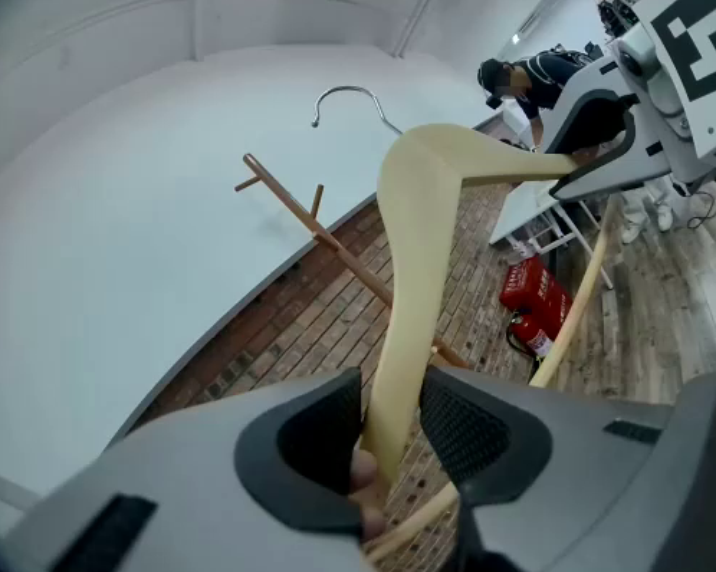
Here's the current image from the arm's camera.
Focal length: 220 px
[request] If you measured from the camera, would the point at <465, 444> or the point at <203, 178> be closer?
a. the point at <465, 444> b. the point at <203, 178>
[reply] a
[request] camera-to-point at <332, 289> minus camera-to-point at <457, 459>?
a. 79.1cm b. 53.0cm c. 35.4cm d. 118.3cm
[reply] a
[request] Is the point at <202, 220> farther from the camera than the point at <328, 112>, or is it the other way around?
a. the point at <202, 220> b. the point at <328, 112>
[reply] b
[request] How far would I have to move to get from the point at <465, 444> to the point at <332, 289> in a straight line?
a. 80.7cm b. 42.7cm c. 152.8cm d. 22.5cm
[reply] a
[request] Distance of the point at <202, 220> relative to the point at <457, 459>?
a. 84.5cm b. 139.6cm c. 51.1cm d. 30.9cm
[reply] a
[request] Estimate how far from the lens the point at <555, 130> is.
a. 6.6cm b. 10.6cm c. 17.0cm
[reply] b
